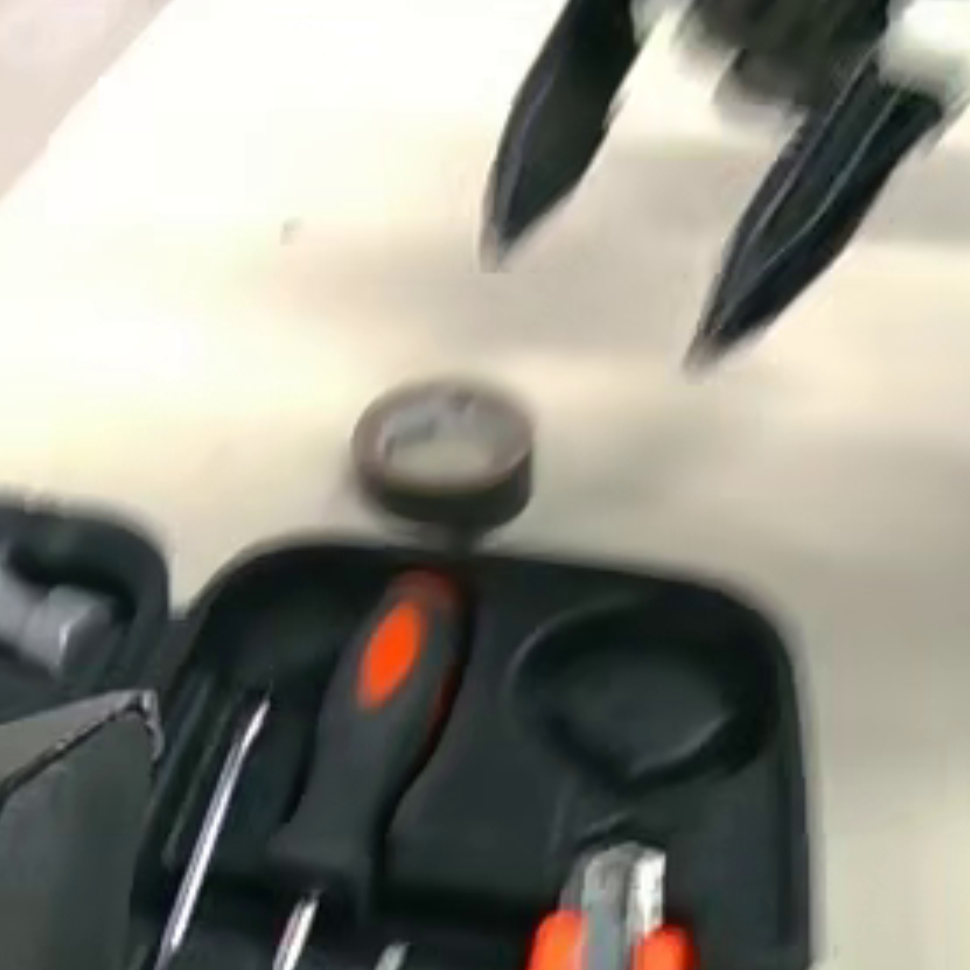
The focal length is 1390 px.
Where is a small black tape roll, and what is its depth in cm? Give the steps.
Location: (446, 446)
Edges: (355, 458), (530, 458)
Span in pixels = 530 − 355 = 175 px
Actual span ≈ 4.9 cm
Distance from the camera = focal length × actual span / span in pixels = 1390 × 4.9 / 175 = 38.9 cm
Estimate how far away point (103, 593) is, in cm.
33.5
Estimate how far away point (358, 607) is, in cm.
33.1
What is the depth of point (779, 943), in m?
0.257
